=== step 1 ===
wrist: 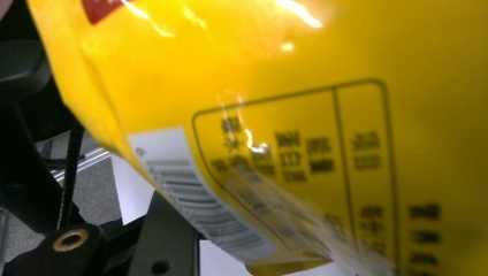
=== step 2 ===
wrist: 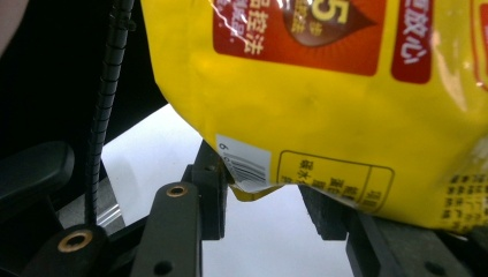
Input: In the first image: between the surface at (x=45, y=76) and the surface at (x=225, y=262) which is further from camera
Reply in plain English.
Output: Looks like the surface at (x=45, y=76).
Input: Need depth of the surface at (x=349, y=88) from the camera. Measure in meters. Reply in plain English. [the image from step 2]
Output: Around 0.052 metres.
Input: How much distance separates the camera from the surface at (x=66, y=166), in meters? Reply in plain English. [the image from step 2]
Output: About 0.276 metres.
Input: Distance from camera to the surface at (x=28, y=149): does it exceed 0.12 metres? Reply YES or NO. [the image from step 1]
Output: YES
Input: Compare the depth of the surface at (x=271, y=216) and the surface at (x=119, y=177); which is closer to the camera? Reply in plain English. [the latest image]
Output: That's the surface at (x=271, y=216).
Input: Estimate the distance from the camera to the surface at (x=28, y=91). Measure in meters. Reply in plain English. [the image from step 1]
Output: Approximately 0.203 metres.
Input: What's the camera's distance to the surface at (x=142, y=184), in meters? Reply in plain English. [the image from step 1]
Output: Maybe 0.214 metres.
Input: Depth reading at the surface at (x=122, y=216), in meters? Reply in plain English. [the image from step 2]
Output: It's about 0.310 metres away.
